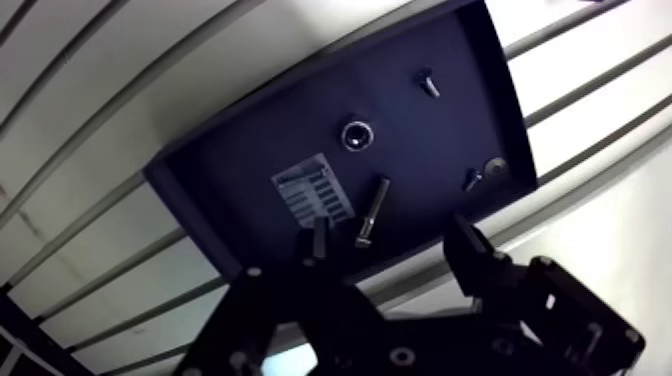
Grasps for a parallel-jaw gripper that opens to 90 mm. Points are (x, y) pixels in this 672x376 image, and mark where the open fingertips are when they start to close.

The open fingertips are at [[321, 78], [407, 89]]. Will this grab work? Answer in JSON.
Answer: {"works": false, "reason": "misses"}

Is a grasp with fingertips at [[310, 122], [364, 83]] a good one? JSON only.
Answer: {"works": false, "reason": "misses"}

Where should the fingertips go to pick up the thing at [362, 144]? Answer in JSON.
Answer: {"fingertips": [[323, 140], [388, 123]]}

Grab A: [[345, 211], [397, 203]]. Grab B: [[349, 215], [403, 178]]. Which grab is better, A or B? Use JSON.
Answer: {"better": "A", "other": "slips"}

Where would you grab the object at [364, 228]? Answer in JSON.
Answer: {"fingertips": [[351, 201], [392, 214]]}

